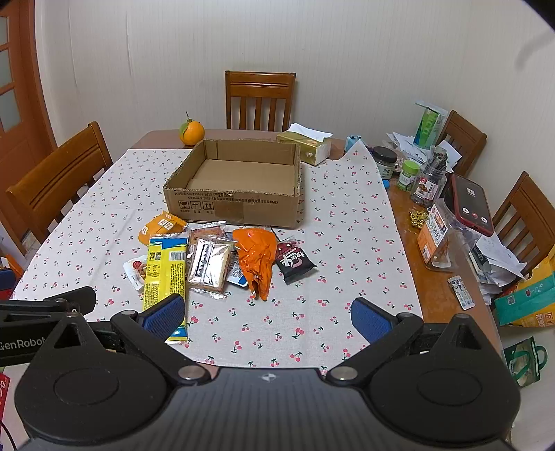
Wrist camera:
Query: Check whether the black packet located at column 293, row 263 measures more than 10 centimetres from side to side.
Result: No
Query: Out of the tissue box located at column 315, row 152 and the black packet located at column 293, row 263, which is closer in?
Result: That would be the black packet.
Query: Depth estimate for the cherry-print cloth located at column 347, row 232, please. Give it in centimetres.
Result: The depth is 50.0 centimetres.
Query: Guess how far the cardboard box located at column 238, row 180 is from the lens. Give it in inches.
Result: I'd say 23.3 inches.
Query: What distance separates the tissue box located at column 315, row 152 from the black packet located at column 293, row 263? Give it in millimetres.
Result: Straight line: 369 millimetres.
